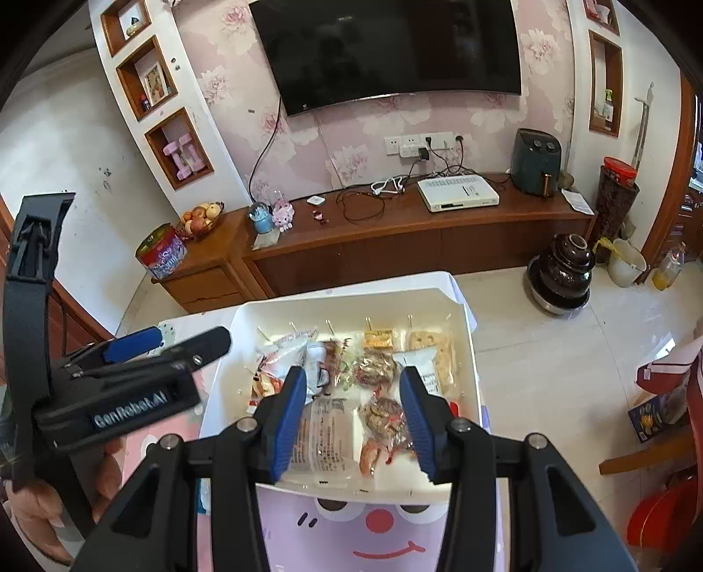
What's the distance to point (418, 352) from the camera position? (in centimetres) ~30 cm.
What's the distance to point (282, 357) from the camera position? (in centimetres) ~30 cm.
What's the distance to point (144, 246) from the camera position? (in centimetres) ~100 cm.
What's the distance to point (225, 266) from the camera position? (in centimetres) ~102 cm.
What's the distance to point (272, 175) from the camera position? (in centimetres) ~124 cm.
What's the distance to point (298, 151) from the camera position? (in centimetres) ~114 cm.
